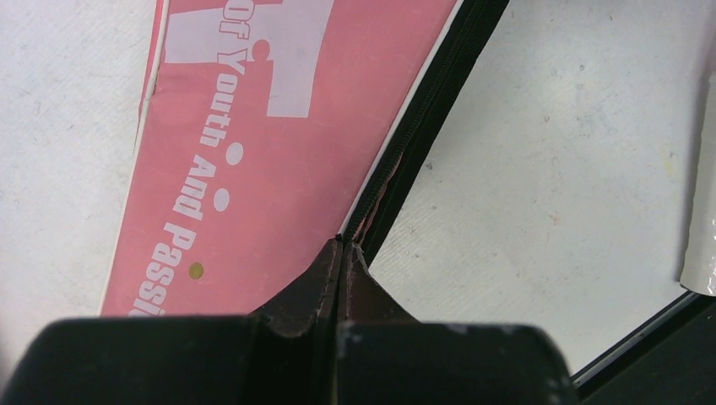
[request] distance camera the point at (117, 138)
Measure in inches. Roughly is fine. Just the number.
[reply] 10
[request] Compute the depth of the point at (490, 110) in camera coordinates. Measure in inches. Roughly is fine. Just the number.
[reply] 10
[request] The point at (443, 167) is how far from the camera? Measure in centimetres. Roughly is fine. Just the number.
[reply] 27
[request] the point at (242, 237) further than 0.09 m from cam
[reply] yes
